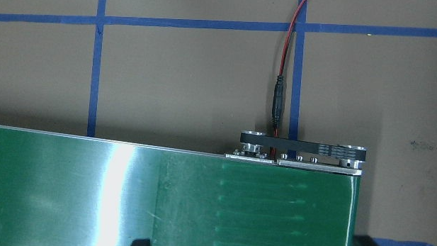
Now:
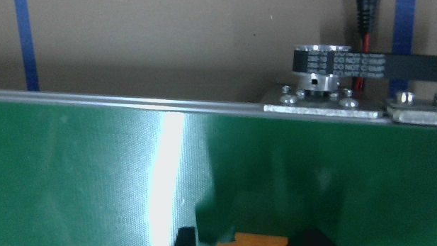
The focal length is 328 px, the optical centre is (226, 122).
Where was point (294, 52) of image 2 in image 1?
[241, 133]
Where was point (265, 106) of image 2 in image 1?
[226, 154]
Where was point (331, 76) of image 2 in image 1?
[256, 145]
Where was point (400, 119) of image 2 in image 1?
[279, 163]
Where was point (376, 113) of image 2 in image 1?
[271, 161]
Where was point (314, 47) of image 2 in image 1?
[250, 132]
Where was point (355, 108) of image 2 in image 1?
[264, 158]
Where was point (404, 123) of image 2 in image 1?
[280, 164]
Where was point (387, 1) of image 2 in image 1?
[286, 114]
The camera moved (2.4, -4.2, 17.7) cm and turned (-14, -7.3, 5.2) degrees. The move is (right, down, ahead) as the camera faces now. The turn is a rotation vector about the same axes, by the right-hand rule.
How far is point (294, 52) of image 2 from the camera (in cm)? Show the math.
Same point in image 1: (241, 133)
Lens distortion: small
With the camera's turn undone = (241, 133) rotated by (14, 7.3, -5.2) degrees = (282, 48)
Parallax in x = 282 - 294 = -12 px
Pixels from centre = 282 - 226 = 56 px
Depth = (focal length · move right - pixels from centre · move ahead) / parallax = (328 · 2.4 - 56 · 17.7) / (-12) = (787.2 - 991.2) / (-12) = -204 / (-12) = 17.0 cm
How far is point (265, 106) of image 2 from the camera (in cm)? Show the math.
Same point in image 1: (226, 154)
Lens distortion: small
With the camera's turn undone = (226, 154) rotated by (14, 7.3, -5.2) degrees = (268, 71)
Parallax in y = 71 - 106 = -35 px
Pixels from centre = 71 - 122 = -51 px
Depth = (focal length · move down - pixels from centre · move ahead) / parallax = (328 · (-4.2) - (-51) · 17.7) / (-35) = (-1377.6 - (-902.7)) / (-35) = -474.9 / (-35) = 13.6 cm
